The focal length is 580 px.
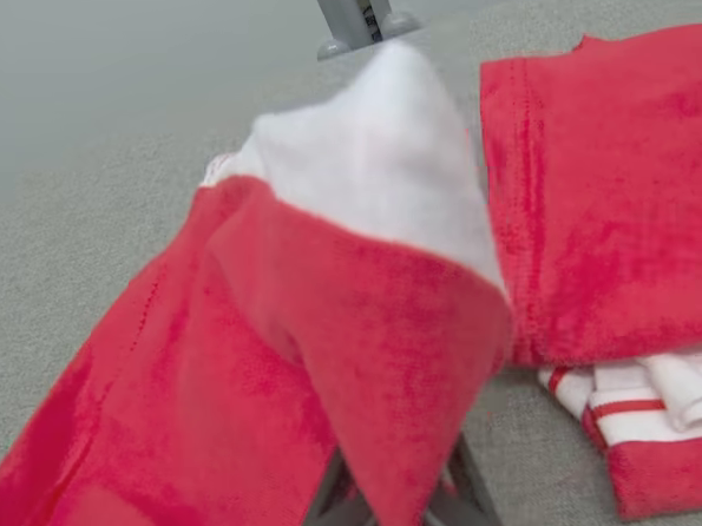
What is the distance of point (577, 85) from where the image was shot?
0.690 feet

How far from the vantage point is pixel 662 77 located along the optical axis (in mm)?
201

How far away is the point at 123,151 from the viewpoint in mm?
395

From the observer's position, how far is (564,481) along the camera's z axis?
0.148 m

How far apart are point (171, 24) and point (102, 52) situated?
0.085m

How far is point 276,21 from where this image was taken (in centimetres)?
64.2

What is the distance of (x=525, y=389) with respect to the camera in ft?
0.556

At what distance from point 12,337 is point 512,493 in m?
0.252

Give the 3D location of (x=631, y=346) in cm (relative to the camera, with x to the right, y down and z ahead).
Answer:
(7.4, 2.1, 14.7)

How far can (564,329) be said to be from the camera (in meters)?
0.154

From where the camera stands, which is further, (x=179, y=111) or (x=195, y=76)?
(x=195, y=76)

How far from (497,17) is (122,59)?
46.6 centimetres

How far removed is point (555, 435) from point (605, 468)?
0.054 ft

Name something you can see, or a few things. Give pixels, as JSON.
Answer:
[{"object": "cloth", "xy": [204, 409]}]

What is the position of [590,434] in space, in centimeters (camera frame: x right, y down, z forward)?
(6.3, 4.5, 14.5)

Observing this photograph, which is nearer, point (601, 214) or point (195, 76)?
point (601, 214)

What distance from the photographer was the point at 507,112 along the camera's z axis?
21.1 cm

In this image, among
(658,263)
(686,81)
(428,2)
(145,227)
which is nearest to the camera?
(658,263)
